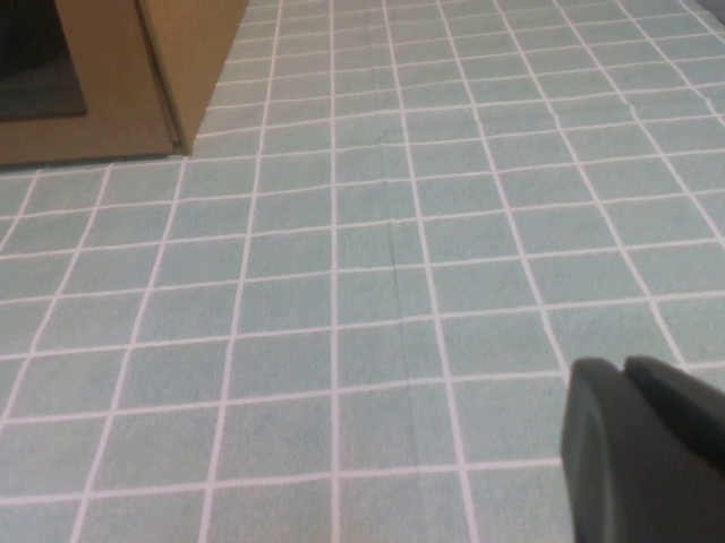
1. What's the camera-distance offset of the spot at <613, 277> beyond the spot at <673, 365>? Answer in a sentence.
Relative to the spot at <673, 365>, the spot at <613, 277> is further back by 0.042 m.
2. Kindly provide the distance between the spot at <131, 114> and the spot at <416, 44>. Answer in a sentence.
The vector from the spot at <131, 114> to the spot at <416, 44> has a length of 0.238 m.
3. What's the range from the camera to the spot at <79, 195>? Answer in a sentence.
Relative to the camera, the spot at <79, 195> sits at a depth of 0.421 m.
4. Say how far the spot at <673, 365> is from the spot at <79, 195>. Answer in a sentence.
As the crow flies, the spot at <673, 365> to the spot at <79, 195> is 0.340 m.
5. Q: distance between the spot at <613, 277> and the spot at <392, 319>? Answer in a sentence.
The segment joining the spot at <613, 277> and the spot at <392, 319> has a length of 0.106 m.
